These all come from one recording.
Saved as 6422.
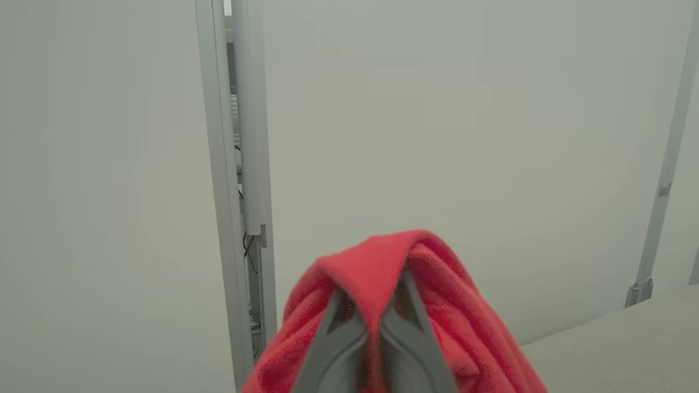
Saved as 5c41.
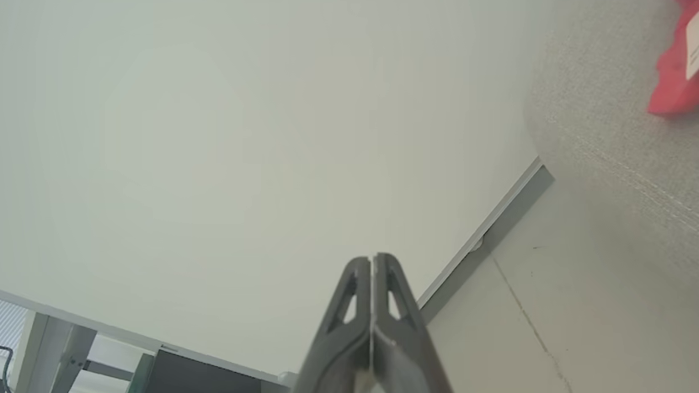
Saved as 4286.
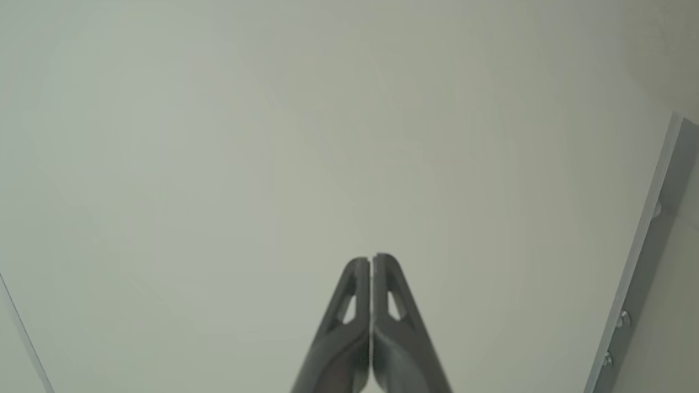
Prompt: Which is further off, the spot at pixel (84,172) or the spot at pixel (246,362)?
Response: The spot at pixel (246,362).

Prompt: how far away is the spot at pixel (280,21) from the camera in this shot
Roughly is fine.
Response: Approximately 60 cm.

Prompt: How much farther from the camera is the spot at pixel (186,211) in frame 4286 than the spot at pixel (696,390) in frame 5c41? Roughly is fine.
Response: 30 cm.

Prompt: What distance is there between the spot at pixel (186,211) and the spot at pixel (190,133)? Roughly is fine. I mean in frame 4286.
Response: Approximately 14 cm.

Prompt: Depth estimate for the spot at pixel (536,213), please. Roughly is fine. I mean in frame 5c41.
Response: Approximately 78 cm.

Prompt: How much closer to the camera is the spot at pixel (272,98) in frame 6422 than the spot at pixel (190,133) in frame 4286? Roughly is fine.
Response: 13 cm.

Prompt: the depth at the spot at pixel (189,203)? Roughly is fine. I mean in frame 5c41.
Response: Approximately 72 cm.

